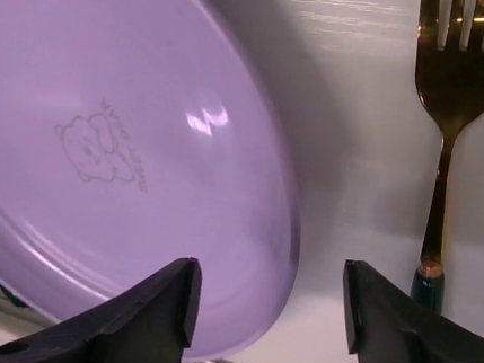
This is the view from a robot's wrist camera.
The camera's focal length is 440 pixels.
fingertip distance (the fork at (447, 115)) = 7.3 cm
